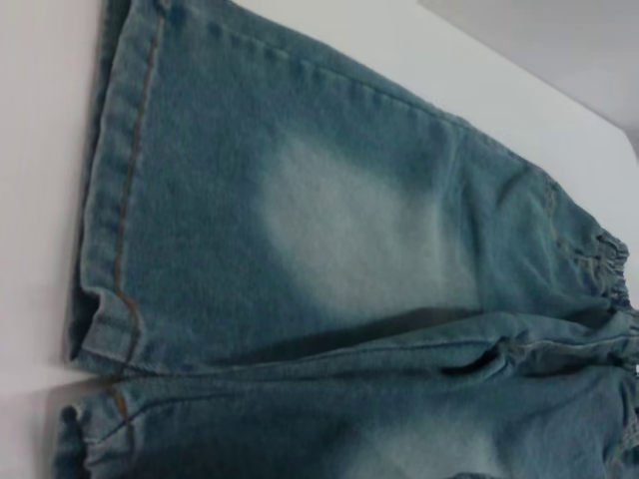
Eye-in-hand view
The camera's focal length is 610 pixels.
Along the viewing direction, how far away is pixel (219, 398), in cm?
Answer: 22.2 cm
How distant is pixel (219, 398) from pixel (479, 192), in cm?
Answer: 27.6 cm
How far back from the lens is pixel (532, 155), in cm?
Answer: 53.9 cm
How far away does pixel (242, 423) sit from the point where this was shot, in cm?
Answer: 23.3 cm
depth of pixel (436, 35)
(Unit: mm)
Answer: 478 mm
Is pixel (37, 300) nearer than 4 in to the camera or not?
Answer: No
